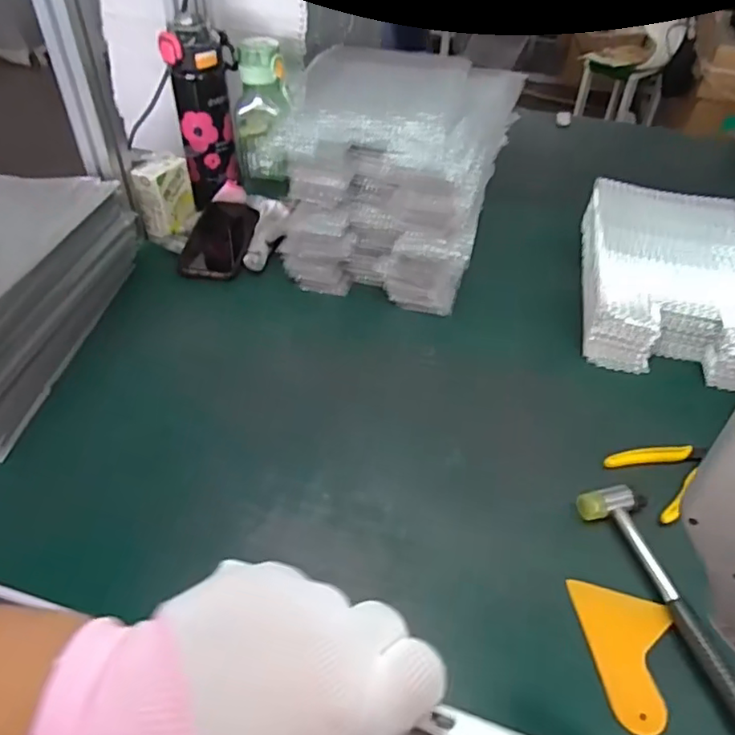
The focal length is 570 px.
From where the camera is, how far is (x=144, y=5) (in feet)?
3.075

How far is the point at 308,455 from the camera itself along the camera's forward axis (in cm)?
54.9

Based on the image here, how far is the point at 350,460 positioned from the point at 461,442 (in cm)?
11.6

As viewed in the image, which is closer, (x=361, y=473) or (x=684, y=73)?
(x=361, y=473)

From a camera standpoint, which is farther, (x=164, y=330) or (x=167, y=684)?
(x=164, y=330)

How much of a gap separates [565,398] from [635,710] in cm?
30.3

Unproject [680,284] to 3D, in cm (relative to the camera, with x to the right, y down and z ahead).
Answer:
(37.5, -10.0, 68.6)

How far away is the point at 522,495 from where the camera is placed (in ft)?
1.782

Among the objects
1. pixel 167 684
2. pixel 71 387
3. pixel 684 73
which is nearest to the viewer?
pixel 167 684

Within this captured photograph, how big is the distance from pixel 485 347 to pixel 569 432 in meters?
0.145

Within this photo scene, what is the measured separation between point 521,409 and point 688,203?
0.455m

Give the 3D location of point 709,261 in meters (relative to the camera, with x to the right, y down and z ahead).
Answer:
(0.433, -0.135, 0.723)

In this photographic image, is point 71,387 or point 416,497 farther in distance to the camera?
point 71,387

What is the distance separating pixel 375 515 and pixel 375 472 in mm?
44

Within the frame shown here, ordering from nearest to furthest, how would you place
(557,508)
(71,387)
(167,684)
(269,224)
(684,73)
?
(167,684) < (557,508) < (71,387) < (269,224) < (684,73)

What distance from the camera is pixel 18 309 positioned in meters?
0.559

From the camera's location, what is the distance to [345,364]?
0.640 m

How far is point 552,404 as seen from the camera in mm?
617

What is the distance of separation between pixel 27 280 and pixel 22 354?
0.075 meters

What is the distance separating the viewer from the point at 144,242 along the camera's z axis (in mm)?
822

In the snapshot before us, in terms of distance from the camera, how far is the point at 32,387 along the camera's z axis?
0.586 metres

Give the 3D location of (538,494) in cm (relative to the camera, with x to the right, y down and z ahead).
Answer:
(16.3, 12.1, 54.3)

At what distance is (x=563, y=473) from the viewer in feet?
1.824
